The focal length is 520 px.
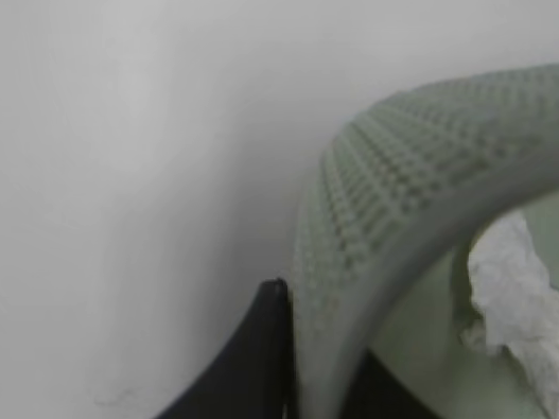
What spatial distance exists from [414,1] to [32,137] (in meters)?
0.159

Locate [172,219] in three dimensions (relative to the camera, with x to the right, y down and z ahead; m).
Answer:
(-0.044, 0.004, 0.217)

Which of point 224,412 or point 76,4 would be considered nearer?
point 224,412

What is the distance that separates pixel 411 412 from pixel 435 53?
0.172 metres

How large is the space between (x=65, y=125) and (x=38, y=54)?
28 millimetres

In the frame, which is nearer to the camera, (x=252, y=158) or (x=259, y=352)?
(x=259, y=352)

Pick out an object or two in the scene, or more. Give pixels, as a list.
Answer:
- basket wall (420, 158)

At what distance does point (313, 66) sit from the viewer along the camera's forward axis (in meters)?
0.206

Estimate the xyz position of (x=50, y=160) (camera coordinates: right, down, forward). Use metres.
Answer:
(-0.089, -0.019, 0.205)

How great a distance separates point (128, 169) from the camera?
209mm

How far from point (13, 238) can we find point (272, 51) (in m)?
0.127

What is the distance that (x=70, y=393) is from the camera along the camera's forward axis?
0.229 m

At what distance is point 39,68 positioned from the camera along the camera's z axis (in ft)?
0.646

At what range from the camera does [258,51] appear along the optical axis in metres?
0.203

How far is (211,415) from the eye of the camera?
2.76 inches

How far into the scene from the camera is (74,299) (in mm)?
220

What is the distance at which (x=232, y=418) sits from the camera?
7.0 cm
